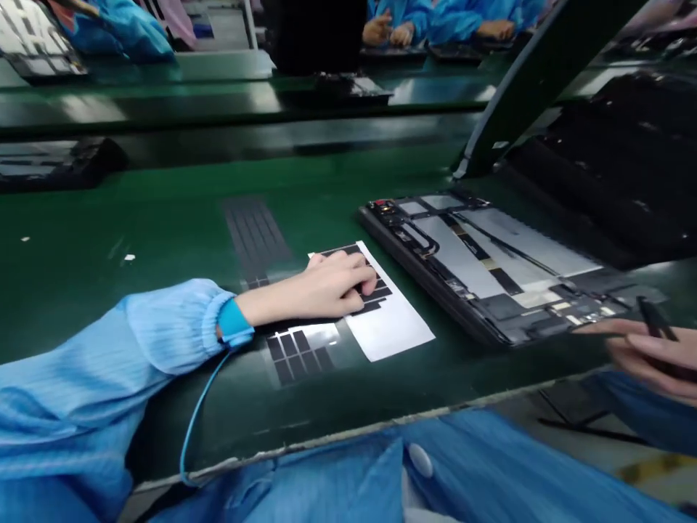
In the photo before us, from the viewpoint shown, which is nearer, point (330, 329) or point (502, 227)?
point (330, 329)

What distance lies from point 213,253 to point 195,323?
140mm

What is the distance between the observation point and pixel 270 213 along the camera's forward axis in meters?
0.309

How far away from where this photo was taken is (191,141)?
2.708ft

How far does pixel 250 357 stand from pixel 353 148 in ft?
3.663

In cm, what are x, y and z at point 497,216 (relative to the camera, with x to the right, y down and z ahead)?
(17.3, -7.0, 29.2)

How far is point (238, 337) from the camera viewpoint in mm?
164

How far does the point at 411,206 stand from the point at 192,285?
27.5 cm

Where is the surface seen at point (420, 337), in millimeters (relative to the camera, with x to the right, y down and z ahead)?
(68, 97, 228)

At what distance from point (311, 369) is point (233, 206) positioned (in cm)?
29.2

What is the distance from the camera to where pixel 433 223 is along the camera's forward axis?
0.909 feet

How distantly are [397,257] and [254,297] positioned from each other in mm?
160

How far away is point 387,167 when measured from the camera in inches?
41.72

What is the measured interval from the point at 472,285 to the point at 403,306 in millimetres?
71

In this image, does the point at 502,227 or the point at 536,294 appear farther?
the point at 502,227

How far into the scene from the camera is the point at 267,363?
19.5 cm

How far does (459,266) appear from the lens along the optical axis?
22.5 centimetres

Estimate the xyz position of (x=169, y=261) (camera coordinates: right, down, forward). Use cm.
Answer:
(-21.2, 0.0, 24.3)

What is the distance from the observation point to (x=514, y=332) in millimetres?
176

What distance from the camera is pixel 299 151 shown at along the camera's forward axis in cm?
97.3
